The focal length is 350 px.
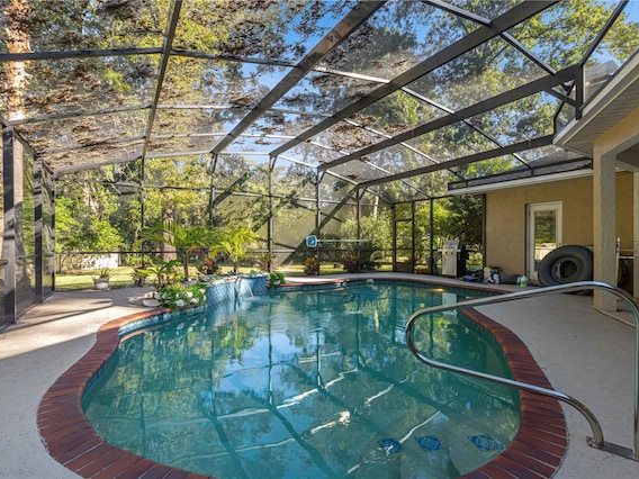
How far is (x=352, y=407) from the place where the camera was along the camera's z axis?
3.01 metres

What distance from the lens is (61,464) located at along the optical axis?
6.23 ft

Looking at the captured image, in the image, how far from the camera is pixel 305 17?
419cm

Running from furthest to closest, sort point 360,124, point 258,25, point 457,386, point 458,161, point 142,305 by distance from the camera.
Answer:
point 458,161
point 360,124
point 142,305
point 258,25
point 457,386

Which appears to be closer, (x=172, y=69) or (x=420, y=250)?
(x=172, y=69)

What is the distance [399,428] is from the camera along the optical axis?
2659mm

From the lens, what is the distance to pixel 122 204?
31.9ft

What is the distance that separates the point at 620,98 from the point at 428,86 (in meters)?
2.68

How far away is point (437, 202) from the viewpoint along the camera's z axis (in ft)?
41.6

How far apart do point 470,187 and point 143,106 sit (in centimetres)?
906

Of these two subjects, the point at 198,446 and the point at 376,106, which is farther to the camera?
the point at 376,106

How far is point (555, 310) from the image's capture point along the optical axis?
6111 mm

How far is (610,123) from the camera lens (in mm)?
5147

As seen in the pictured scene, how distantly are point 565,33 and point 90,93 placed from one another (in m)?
6.71

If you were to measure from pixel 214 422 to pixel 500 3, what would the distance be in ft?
17.4

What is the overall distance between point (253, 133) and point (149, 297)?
4705 mm

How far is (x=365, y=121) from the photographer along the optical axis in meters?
7.76

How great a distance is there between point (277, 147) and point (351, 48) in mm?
6110

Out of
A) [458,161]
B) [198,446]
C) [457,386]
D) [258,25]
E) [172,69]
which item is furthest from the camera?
[458,161]

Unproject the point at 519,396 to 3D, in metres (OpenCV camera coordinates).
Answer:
(1.70, 1.33, 2.98)

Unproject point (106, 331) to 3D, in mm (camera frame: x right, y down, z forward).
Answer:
(-2878, 1237, 4676)

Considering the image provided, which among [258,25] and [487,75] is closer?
[258,25]

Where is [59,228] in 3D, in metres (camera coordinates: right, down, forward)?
(-6.65, -0.27, 8.83)
